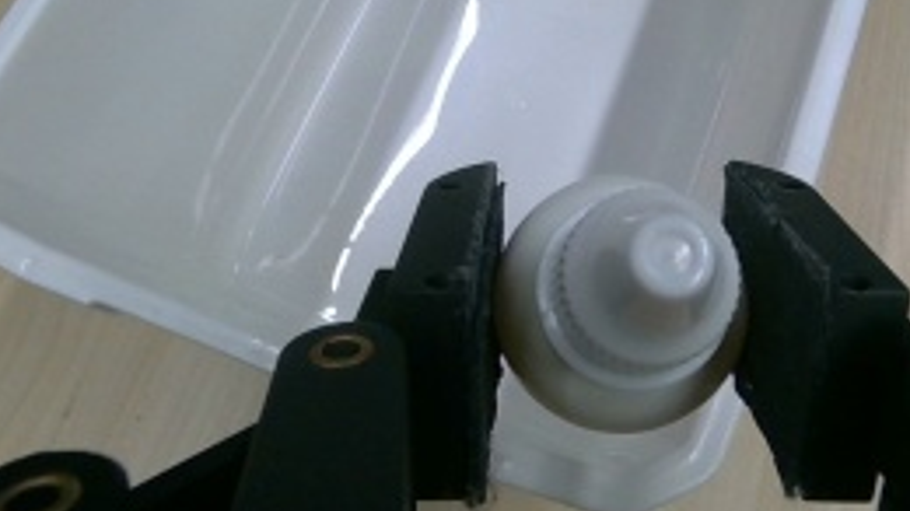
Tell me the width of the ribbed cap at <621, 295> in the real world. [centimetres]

around 2.0 cm

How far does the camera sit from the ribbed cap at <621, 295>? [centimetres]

around 8.0 cm

